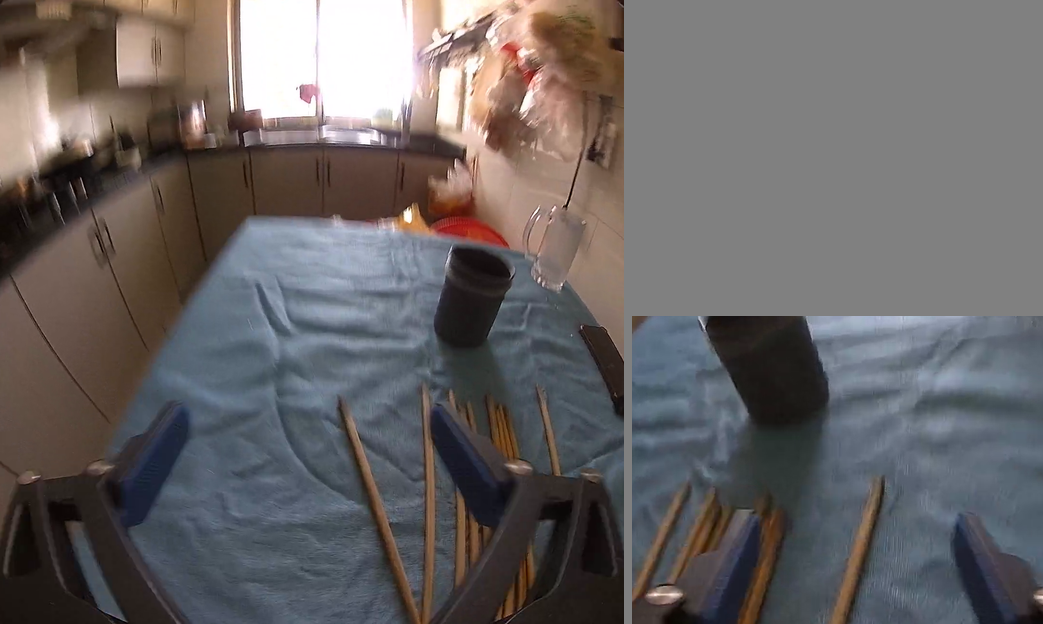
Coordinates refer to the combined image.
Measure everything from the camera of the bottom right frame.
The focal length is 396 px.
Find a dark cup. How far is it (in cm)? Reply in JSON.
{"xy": [768, 362], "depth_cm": 28.9}
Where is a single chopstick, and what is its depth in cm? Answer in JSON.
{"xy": [847, 587], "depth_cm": 21.4}
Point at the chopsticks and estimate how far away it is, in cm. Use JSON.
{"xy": [701, 533], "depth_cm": 26.3}
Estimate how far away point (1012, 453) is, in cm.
25.6
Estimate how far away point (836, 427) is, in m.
0.318
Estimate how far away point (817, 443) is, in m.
0.310
